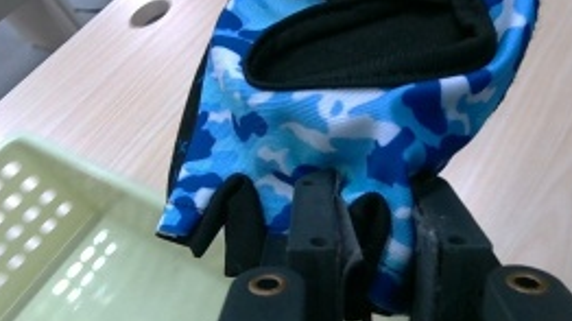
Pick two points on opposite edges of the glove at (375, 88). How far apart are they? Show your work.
Physical size ≈ 5.8 cm
Opposite edges: (217, 28), (478, 127)
Apparent size = sqrt((478 - 217)^2 + (127 - 28)^2) = 279 px
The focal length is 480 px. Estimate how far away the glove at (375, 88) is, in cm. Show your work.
Depth = focal length * physical size / apparent size = 480 * 5.8 / 279 = 10.0 cm
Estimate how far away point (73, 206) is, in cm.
33.6
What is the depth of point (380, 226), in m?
0.091
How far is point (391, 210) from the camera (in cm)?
9.1
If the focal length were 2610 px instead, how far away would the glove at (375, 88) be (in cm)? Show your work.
Depth = focal length * physical size / apparent size = 2610 * 5.8 / 279 = 54.3 cm
